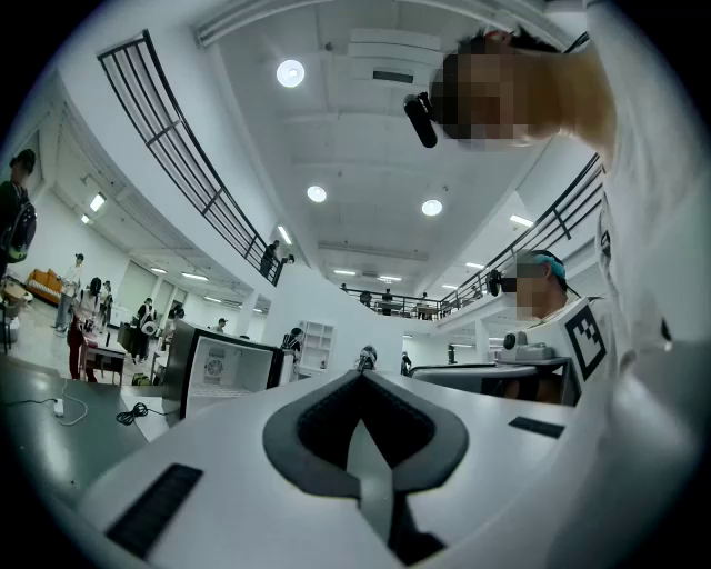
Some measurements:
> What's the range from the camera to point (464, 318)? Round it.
161in
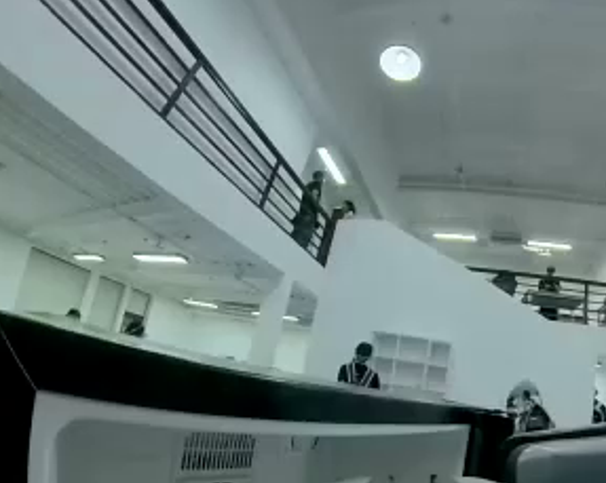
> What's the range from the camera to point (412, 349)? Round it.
135in
